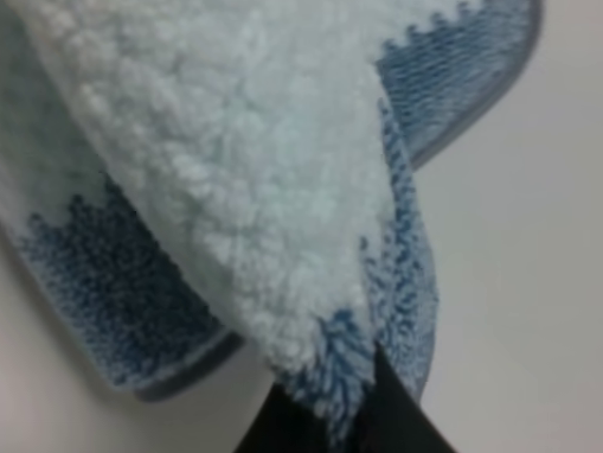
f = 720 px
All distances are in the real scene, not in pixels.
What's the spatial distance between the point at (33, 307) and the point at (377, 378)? 12.1 cm or so.
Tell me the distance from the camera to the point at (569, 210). It's roughly 27.8 cm from the lens.
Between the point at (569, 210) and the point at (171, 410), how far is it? About 16.6 cm.
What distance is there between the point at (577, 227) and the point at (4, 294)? 20.7 cm or so.
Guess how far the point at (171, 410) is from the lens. It's 21.7 cm away.
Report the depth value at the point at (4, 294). The camera is 18.8 cm from the point at (4, 294).
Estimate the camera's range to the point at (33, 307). I'd estimate 19.3 cm.
